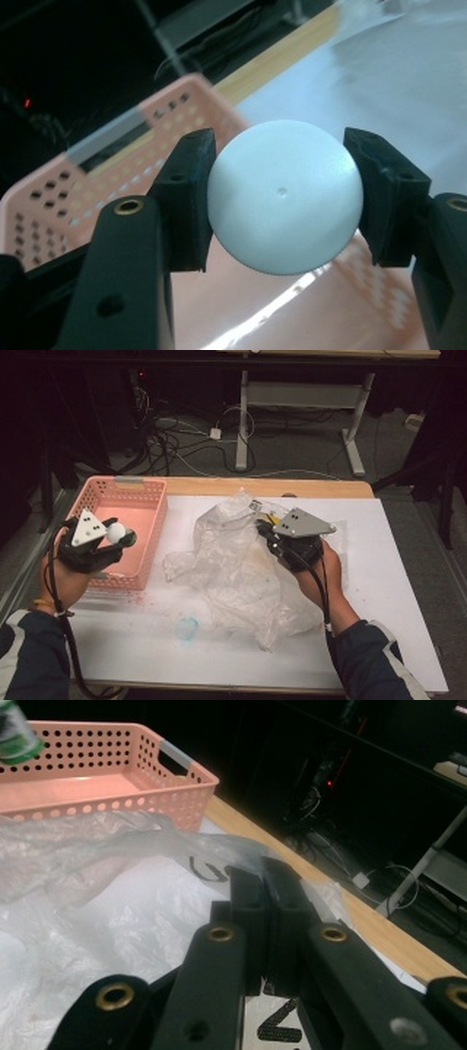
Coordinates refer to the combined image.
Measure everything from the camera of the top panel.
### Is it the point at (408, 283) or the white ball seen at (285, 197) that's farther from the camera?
the point at (408, 283)

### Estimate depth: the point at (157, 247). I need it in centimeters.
6.5 centimeters

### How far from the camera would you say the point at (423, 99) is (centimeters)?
28.7 centimeters

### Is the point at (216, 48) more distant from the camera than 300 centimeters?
nope

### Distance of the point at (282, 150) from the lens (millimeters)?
95 millimeters

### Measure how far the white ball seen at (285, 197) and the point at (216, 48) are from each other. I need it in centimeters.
203.1 centimeters

